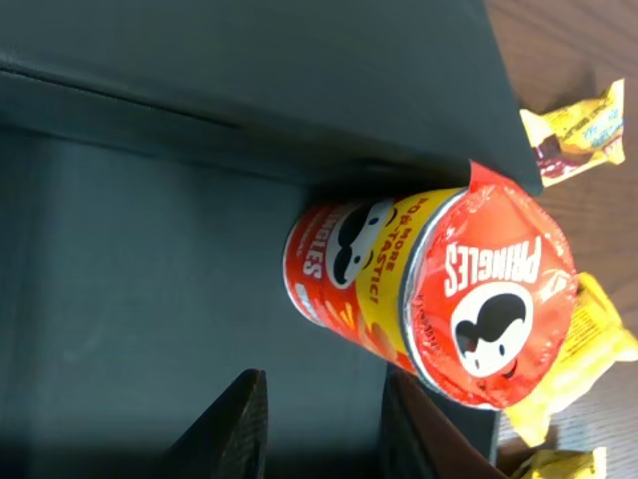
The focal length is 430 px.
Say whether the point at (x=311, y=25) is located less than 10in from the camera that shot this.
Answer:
yes
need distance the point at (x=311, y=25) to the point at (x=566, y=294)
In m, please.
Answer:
0.124m
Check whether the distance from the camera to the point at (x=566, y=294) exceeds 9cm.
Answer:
yes
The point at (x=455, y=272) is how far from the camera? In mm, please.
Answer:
125mm
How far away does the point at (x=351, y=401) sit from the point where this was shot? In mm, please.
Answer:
229mm
